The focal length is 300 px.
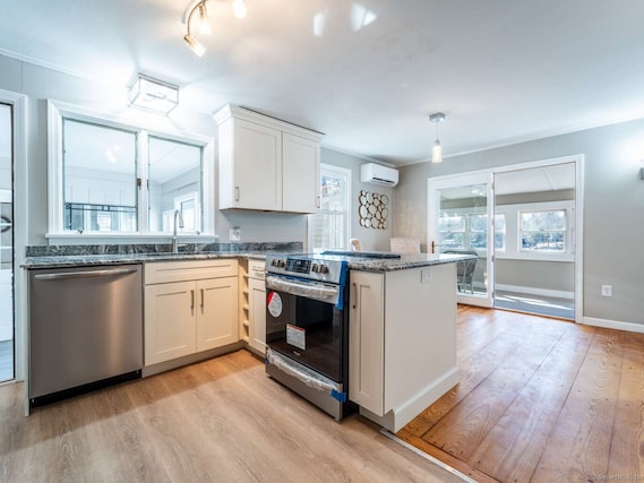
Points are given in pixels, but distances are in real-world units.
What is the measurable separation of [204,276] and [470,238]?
4056 millimetres

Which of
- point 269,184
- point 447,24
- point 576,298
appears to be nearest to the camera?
point 447,24

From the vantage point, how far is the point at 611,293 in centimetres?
362

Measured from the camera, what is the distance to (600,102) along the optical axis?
10.1ft

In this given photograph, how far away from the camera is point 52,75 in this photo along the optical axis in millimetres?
2189

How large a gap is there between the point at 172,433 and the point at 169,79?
8.47 feet

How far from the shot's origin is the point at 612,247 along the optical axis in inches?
142

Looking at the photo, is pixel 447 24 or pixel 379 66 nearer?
pixel 447 24

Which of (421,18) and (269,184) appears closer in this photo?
(421,18)

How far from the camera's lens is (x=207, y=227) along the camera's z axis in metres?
3.05

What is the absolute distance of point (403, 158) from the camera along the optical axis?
506cm

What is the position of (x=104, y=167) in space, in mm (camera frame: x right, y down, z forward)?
(-1907, -644, 2512)

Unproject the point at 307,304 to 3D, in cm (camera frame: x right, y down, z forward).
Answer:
(-10, 41, 191)

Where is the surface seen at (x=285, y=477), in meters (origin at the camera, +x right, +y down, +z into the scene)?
(-0.16, 1.04, 1.31)

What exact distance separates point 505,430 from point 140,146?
11.2 feet

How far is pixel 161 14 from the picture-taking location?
1.70 metres

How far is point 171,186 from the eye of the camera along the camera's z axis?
293 cm

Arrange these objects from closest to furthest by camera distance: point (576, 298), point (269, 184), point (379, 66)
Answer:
1. point (379, 66)
2. point (269, 184)
3. point (576, 298)

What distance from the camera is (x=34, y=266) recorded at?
1663 mm

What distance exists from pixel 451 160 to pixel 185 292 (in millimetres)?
4396

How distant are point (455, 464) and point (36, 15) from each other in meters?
3.34

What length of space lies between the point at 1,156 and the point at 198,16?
10.9 feet

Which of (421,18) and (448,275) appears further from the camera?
(448,275)
